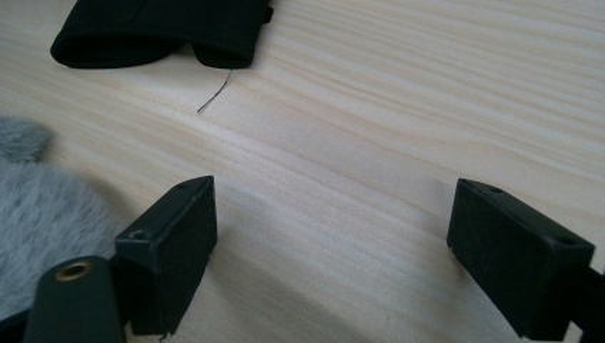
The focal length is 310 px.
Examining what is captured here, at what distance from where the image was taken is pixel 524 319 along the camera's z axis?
2.50 inches

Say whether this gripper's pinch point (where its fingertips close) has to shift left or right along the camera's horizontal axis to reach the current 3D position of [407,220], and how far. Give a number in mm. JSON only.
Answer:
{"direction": "right", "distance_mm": 28}

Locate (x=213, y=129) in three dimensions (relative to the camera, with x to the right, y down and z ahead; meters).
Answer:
(-0.036, -0.018, 0.128)

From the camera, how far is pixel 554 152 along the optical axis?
0.122 metres

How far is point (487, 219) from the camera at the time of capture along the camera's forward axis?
7.4 cm

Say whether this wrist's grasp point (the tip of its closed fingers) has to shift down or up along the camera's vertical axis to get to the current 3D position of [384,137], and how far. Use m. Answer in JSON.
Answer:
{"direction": "up", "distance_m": 0.022}

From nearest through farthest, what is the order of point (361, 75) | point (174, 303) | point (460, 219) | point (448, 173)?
point (174, 303)
point (460, 219)
point (448, 173)
point (361, 75)

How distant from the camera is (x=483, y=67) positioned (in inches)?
5.67

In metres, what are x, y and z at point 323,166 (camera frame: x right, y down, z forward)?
(0.008, -0.002, 0.120)

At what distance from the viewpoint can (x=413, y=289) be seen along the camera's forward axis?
9.8 cm

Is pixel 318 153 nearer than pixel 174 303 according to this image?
No

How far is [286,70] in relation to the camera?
5.65 inches

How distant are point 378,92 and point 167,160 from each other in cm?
9.3

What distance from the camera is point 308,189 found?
0.377ft

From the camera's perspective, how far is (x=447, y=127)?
12.8cm

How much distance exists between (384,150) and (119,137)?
108 millimetres

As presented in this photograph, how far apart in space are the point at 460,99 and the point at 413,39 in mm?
41

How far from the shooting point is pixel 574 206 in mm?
112

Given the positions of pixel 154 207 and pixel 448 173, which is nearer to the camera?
pixel 154 207

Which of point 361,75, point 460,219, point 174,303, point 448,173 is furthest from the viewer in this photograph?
point 361,75

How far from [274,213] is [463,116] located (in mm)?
89

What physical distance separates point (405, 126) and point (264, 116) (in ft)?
0.194

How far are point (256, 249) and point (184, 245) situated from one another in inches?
1.50

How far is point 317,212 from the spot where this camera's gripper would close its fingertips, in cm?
0.7

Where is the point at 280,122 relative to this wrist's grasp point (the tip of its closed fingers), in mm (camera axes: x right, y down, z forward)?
(-18, -29, 17)

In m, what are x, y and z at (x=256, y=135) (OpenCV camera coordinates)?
(-0.018, -0.015, 0.126)

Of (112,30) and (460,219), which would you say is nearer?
(460,219)
